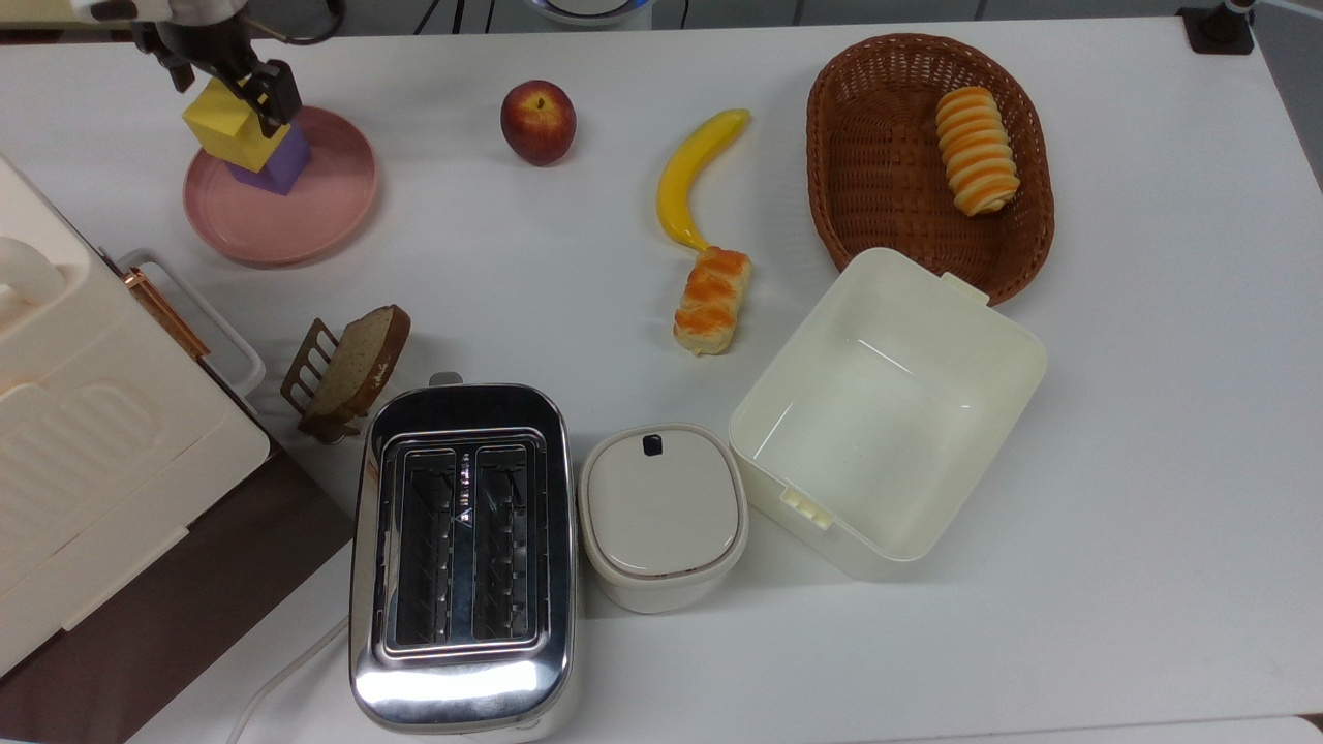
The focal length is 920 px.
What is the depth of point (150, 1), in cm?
69.2
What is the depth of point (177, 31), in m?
0.737
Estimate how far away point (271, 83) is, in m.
0.799
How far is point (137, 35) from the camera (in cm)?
81.9
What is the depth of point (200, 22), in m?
0.720
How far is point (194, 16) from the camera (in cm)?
71.3
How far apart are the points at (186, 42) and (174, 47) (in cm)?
1.9
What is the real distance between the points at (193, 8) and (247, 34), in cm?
7.8
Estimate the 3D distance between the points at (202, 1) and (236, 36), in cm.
6.4
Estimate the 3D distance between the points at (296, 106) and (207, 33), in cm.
11.4
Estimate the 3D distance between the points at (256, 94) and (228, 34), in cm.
8.2
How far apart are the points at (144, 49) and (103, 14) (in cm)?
14.6
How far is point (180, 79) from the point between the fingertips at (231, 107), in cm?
4.8
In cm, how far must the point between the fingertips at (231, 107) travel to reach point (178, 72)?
5.2
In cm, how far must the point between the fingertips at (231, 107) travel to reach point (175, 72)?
5.5
